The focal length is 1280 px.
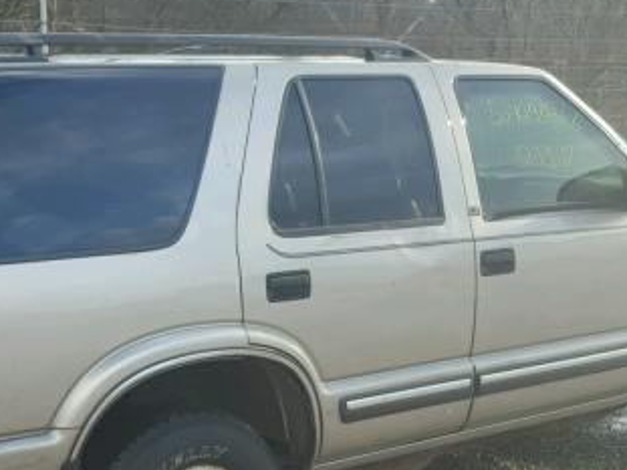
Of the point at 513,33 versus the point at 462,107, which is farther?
the point at 513,33

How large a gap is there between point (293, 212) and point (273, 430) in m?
0.74

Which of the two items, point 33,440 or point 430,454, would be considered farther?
point 430,454

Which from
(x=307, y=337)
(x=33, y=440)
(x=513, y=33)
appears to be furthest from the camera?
(x=513, y=33)

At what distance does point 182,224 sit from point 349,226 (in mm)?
660

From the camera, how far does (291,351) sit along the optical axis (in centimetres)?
396

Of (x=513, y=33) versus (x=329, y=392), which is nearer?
(x=329, y=392)

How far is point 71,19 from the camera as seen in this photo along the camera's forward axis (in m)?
10.1

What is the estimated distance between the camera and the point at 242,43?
4259 millimetres

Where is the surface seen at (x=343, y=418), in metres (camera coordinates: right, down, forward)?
(0.10, 0.60, 4.13)

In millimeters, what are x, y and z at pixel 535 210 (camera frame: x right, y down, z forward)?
(816, -87, 4768)

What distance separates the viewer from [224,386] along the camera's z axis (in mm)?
4127

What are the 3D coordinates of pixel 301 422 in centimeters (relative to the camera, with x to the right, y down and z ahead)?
(-4, 61, 413)

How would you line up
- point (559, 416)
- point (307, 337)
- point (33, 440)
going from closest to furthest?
point (33, 440) → point (307, 337) → point (559, 416)

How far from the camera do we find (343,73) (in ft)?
14.3

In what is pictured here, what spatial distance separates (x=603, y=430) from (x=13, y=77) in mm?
4037

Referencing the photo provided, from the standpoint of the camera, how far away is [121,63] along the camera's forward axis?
3.84 m

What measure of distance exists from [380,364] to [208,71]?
110 centimetres

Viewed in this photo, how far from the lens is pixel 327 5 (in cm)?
1229

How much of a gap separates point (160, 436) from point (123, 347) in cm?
32

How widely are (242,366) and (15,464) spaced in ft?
3.02

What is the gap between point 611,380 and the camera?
5.04m

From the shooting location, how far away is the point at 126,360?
3.54 meters
